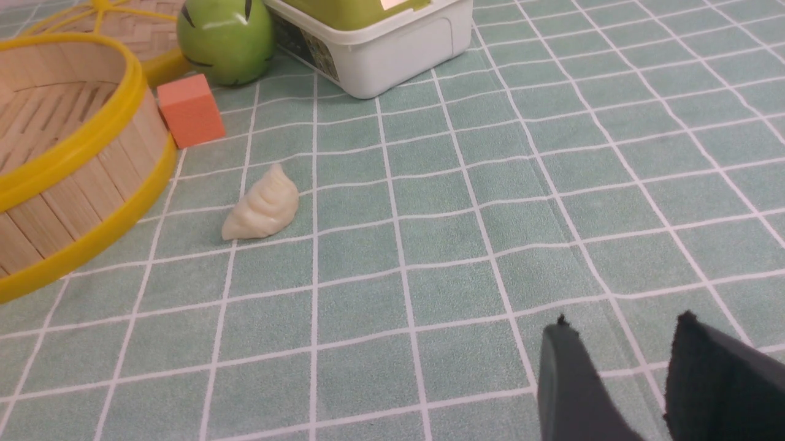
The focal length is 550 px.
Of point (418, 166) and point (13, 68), point (13, 68) is higher.
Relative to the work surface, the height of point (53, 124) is three centimetres.
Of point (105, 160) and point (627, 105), point (105, 160) is higher.
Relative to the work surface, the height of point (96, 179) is four centimetres.
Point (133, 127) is five centimetres above the work surface.
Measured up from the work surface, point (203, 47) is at four centimetres.
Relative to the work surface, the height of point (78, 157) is six centimetres.
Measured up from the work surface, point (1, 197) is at six centimetres.
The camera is twenty-two centimetres above the work surface.
